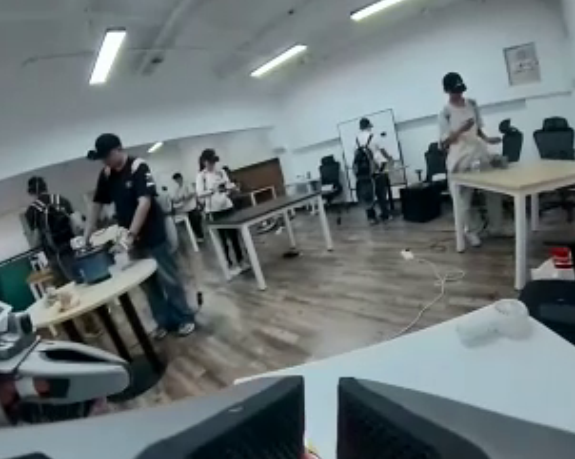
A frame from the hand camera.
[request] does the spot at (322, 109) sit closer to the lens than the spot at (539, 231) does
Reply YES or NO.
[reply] NO
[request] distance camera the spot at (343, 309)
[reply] approximately 2.16 meters
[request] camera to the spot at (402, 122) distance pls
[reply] approximately 4.62 meters
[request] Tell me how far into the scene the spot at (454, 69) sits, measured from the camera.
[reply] approximately 3.67 meters
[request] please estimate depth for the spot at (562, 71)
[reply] approximately 2.59 meters
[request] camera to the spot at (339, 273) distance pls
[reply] approximately 2.86 meters
